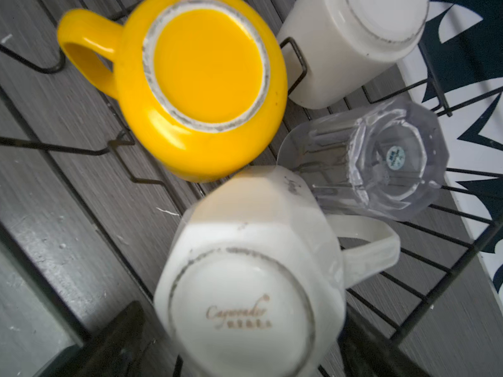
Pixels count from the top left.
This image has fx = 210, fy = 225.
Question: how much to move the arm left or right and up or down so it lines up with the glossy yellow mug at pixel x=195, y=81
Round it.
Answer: Shift 1 inch left and 3 inches up.

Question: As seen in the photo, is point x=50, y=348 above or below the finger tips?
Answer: In the photo, point x=50, y=348 is below the finger tips.

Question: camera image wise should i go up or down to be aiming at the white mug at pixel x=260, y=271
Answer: That's a move up.

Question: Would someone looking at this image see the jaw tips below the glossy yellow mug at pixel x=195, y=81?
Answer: Yes.

